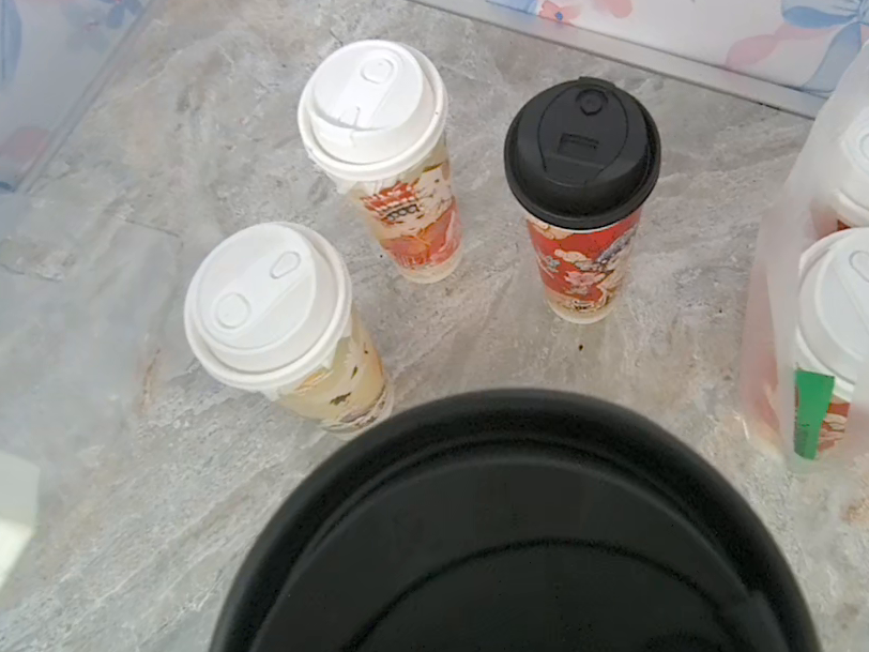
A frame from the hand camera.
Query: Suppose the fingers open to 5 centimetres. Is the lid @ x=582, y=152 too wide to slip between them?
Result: yes
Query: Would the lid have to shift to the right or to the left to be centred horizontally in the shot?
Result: left
